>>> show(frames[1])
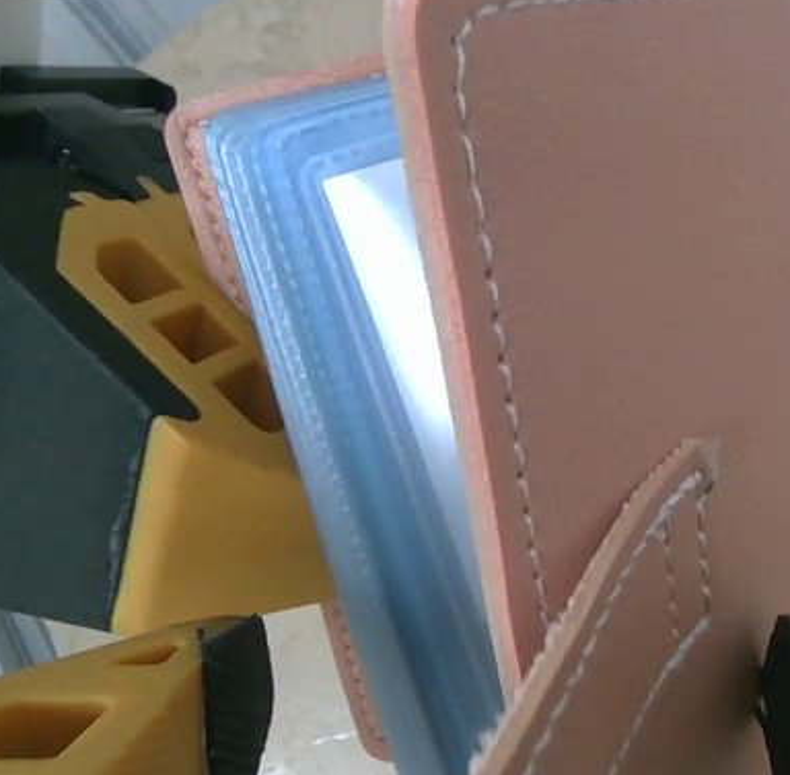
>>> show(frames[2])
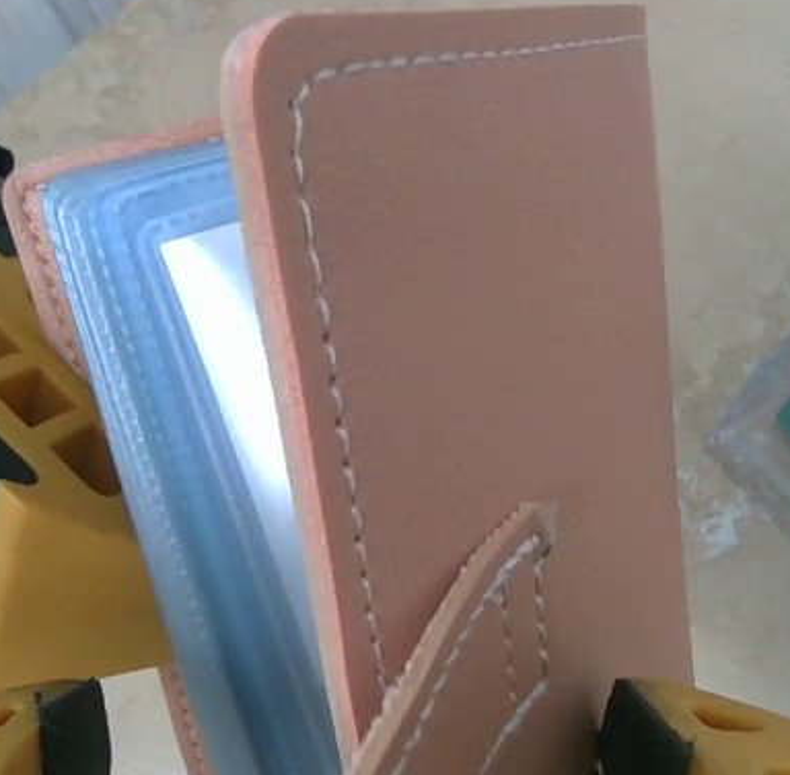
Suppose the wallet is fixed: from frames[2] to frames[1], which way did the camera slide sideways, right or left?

left

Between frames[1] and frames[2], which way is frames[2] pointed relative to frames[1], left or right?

right

